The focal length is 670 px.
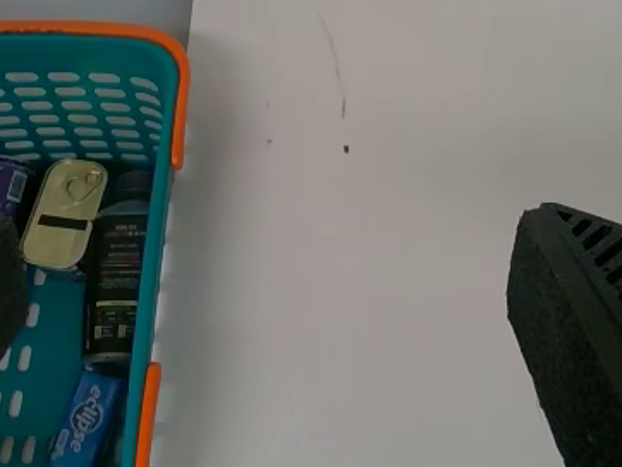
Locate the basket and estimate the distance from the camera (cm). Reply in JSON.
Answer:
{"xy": [150, 280], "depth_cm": 39.9}

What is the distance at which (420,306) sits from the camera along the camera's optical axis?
1.505ft

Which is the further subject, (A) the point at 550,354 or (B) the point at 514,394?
(B) the point at 514,394

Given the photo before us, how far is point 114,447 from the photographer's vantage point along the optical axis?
0.56m

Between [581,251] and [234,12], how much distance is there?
0.50 m

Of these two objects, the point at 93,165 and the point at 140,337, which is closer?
the point at 140,337

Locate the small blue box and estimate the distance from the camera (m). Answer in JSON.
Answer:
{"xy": [86, 421], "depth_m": 0.544}

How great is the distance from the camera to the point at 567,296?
0.302 ft

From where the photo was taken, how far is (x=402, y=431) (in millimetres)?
429

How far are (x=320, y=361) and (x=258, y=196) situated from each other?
126mm

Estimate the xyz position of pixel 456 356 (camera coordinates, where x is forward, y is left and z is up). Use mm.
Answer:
(446, -95, -79)

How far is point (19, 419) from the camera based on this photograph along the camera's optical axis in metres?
0.57

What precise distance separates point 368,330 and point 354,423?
0.194 feet

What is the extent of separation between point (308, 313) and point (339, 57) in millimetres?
212

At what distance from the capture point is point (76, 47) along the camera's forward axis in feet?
1.64

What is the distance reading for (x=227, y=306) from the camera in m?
0.46

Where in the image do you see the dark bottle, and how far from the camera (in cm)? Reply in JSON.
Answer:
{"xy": [115, 280], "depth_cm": 54.1}

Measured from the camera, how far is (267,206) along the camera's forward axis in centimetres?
48.7

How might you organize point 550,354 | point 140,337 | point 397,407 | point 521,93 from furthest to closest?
point 521,93 > point 397,407 > point 140,337 > point 550,354

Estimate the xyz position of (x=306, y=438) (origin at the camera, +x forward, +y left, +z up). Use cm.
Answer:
(42.8, 0.3, -12.6)
